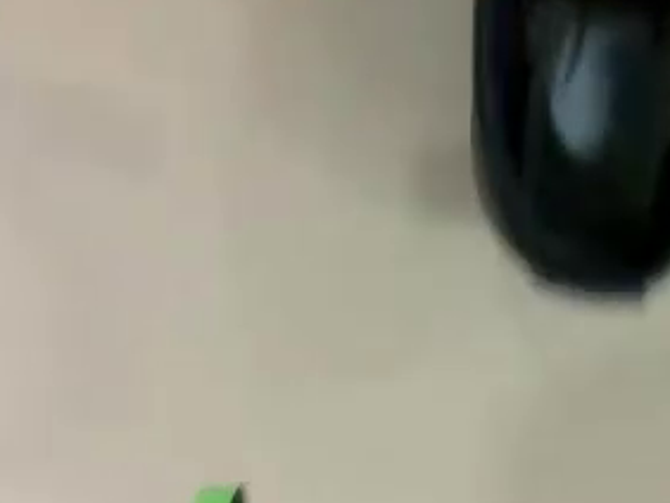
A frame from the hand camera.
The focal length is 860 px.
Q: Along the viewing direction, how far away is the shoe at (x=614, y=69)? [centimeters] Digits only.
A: 19.8
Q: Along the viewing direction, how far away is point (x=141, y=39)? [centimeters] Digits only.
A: 31.7
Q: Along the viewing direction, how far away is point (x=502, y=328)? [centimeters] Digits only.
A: 32.0
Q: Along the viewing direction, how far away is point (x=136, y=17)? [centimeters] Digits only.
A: 31.5
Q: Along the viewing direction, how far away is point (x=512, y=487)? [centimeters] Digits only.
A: 34.2
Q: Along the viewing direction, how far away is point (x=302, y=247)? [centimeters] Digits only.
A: 32.8
